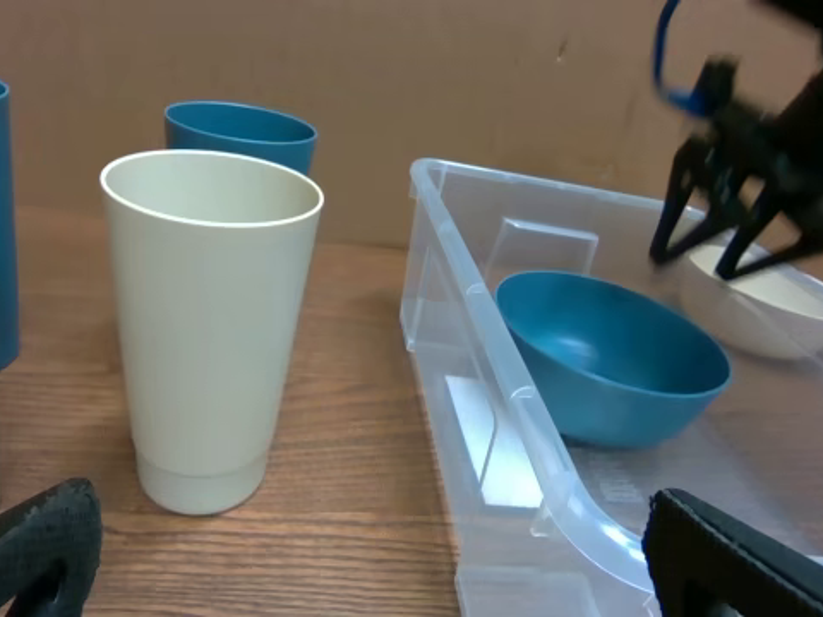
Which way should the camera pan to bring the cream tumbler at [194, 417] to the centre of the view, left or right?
Left.
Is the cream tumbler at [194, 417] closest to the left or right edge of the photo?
Left.
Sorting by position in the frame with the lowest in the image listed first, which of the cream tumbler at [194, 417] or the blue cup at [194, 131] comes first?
The cream tumbler.
